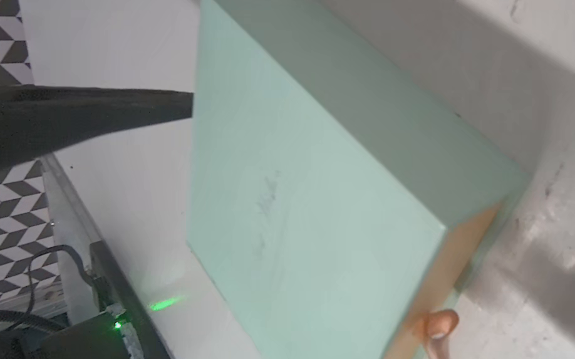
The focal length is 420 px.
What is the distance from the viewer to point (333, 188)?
9.3 cm

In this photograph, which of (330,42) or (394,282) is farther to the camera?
(330,42)

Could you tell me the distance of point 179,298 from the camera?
1.037ft

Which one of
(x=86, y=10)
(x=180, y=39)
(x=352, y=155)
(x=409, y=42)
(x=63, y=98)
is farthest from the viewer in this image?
(x=86, y=10)

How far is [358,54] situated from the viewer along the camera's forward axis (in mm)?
109

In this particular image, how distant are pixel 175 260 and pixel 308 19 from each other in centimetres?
21.9

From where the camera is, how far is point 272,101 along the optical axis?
0.338 ft

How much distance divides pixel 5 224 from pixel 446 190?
724mm

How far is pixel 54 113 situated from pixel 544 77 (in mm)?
145

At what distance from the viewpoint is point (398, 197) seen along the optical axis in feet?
0.25

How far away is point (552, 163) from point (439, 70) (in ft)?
0.11

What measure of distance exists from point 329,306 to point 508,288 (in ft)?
0.15

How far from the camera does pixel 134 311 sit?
40.7 centimetres

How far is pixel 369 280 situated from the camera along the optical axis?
0.303ft

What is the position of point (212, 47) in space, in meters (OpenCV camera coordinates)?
(-0.019, -0.033, 0.119)

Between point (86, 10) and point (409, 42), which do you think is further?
point (86, 10)

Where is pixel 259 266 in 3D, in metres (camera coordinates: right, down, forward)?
(-0.007, 0.024, 0.133)

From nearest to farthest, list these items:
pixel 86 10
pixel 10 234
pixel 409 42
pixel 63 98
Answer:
pixel 409 42 → pixel 63 98 → pixel 86 10 → pixel 10 234

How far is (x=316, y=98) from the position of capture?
90mm

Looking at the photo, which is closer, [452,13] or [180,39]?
[452,13]

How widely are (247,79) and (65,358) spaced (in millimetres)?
370

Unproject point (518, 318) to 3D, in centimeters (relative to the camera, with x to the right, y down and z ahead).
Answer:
(5.9, 3.3, 9.9)

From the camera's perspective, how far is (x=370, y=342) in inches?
3.88
